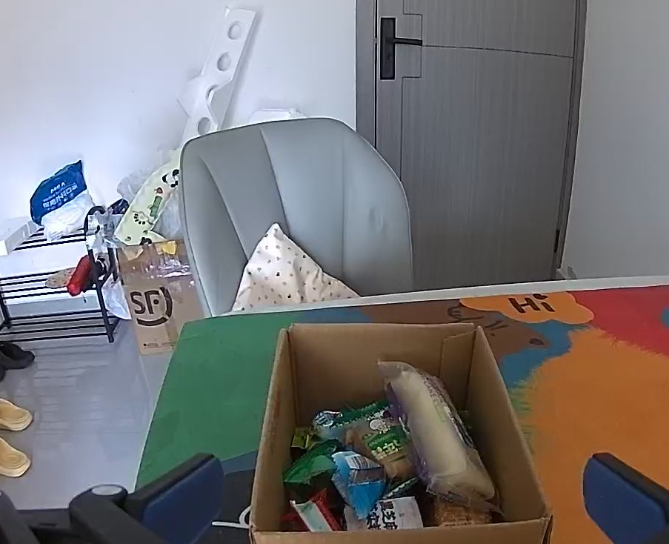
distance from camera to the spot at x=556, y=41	1.878 m
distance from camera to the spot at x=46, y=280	2.065 m
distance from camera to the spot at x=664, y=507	0.086 m
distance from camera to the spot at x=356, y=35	1.856 m
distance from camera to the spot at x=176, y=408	0.504 m
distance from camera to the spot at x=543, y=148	2.053 m
